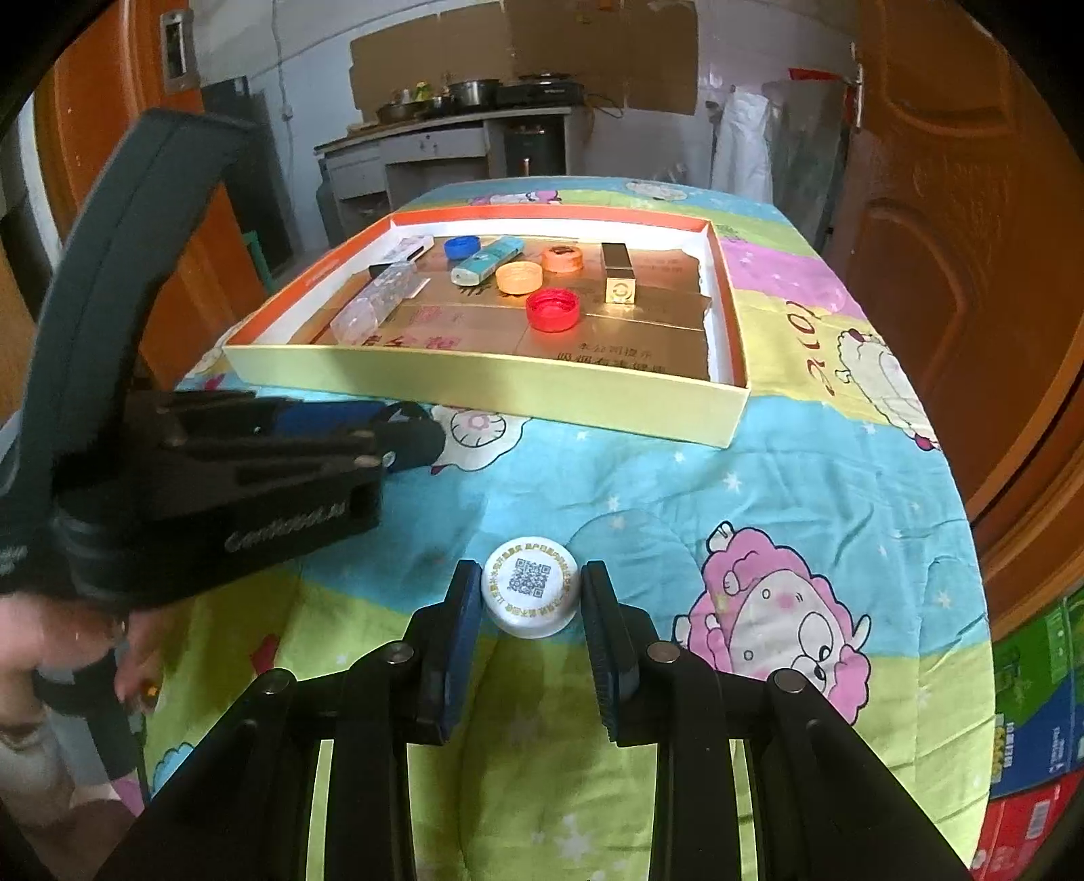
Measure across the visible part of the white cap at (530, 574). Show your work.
True span ≈ 3.1 cm
Edge pixels: (530, 536), (530, 640)
Apparent span = 640 - 536 = 104 px
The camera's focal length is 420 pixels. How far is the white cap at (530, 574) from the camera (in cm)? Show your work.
Depth = focal length * true span / apparent span = 420 * 3.1 / 104 = 12.5 cm
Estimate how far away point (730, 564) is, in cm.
13.4
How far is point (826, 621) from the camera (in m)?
0.12
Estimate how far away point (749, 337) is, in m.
0.22
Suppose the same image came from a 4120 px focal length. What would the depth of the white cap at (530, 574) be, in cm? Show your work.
Depth = focal length * true span / apparent span = 4120 * 3.1 / 104 = 122.8 cm
